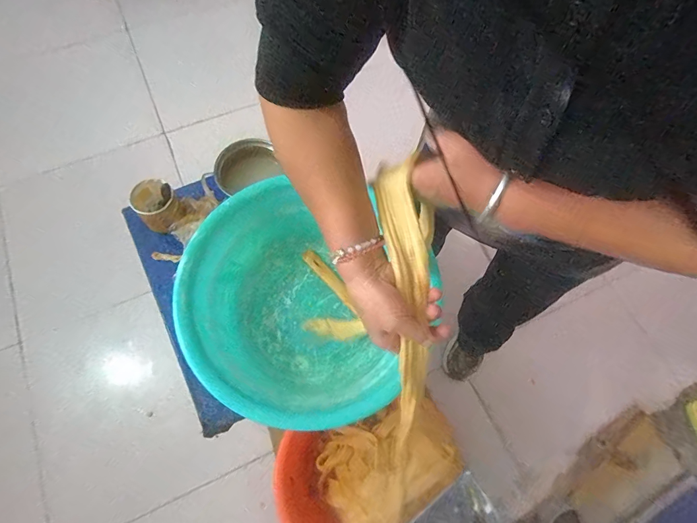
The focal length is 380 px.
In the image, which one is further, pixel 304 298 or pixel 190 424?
pixel 190 424

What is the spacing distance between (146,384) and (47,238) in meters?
0.777

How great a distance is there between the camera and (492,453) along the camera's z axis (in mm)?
1107

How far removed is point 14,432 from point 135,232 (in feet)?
3.102

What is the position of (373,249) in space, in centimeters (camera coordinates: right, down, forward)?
(2.7, -1.2, 40.1)

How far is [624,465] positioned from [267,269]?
1.114 meters

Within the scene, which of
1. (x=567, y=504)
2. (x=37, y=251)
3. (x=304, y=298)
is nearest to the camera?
(x=304, y=298)

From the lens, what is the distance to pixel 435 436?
0.841 m

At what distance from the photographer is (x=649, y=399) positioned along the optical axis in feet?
3.696

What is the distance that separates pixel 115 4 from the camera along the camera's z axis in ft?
5.403

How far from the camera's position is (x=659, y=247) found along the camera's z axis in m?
0.310

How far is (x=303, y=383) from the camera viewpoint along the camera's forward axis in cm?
68.9

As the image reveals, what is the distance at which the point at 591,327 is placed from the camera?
4.074 ft

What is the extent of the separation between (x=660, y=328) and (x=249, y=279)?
4.316 ft

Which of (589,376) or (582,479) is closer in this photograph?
(582,479)

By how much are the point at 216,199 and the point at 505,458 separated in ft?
3.470

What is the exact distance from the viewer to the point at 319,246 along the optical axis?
2.610 feet

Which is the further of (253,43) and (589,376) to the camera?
(253,43)

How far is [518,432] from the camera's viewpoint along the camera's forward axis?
1131 millimetres

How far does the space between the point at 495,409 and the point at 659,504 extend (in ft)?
1.437

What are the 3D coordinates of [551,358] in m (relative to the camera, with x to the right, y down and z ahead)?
(0.653, 0.311, 1.216)

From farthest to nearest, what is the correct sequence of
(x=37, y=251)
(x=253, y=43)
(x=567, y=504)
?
(x=253, y=43), (x=37, y=251), (x=567, y=504)

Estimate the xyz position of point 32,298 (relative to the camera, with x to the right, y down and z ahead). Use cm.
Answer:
(-100.2, 11.8, 119.6)
